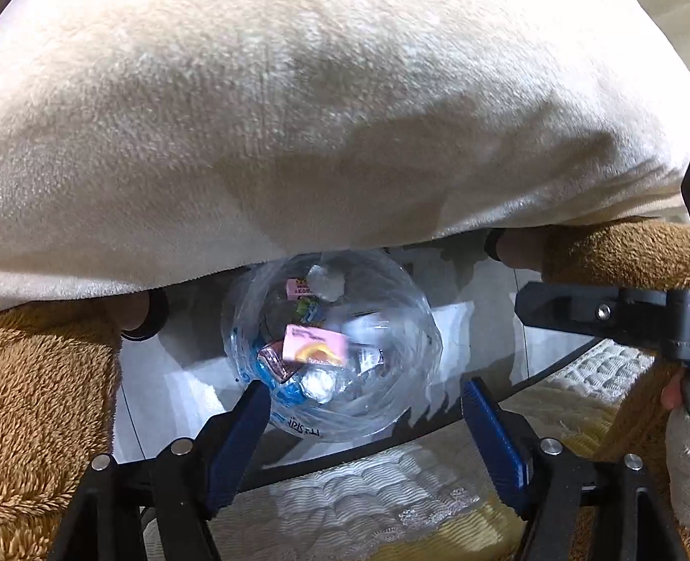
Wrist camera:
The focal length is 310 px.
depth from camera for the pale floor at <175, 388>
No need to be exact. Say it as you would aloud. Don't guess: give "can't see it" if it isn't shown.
seventeen inches
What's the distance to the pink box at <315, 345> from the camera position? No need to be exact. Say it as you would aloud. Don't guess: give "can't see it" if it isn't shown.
eighteen inches
